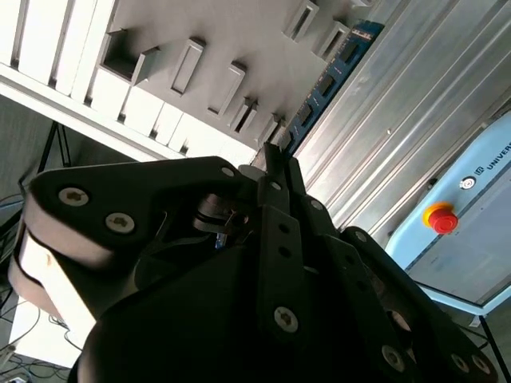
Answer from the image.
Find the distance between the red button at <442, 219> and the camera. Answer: 36.0 centimeters
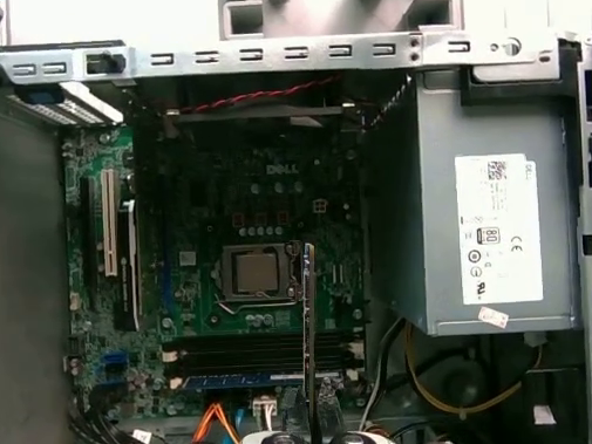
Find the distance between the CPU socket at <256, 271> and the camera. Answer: 37.9 centimeters
